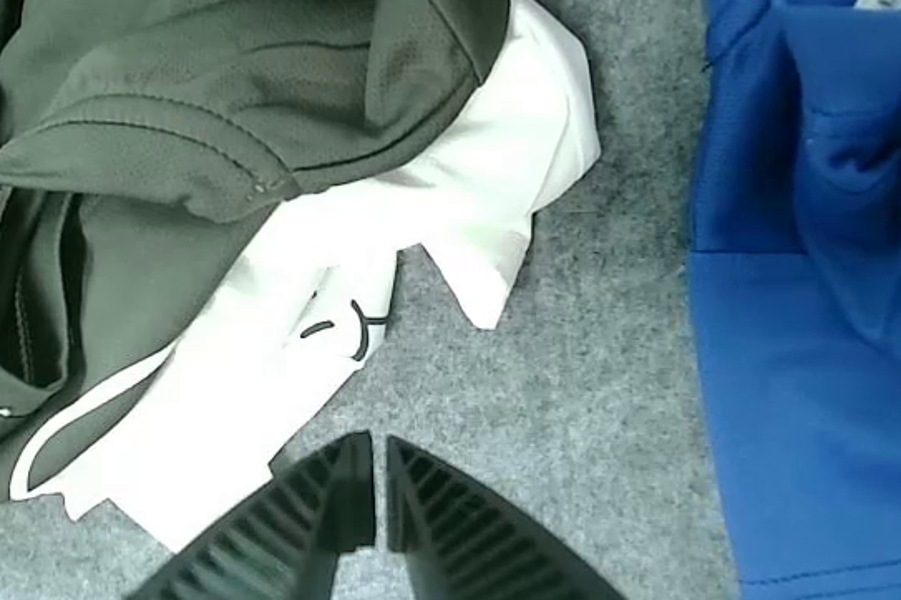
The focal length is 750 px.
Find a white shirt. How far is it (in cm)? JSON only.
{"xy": [387, 242], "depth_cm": 18.2}
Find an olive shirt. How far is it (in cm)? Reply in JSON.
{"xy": [138, 93], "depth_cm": 17.1}
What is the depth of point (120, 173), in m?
0.171
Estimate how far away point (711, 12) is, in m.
0.187
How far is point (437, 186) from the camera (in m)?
0.177
